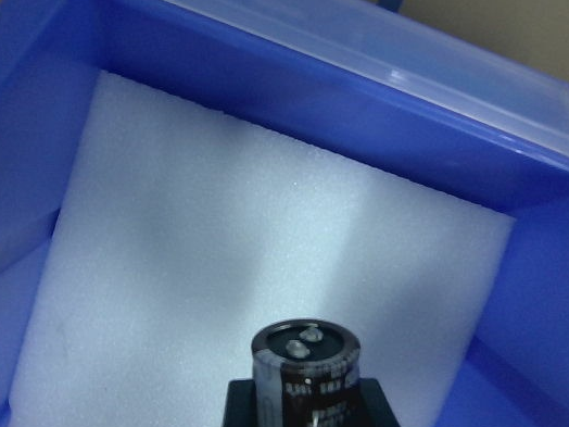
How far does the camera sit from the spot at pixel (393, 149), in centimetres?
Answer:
Approximately 19.6 centimetres.
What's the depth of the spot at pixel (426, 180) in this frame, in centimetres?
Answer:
Approximately 21.5 centimetres.
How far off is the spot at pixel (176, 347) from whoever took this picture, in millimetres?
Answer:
Approximately 217 millimetres.
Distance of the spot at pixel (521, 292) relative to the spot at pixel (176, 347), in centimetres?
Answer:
Approximately 14.6 centimetres.
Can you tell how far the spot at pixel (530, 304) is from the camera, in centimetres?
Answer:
Approximately 20.0 centimetres.
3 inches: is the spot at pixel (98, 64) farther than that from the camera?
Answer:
Yes.
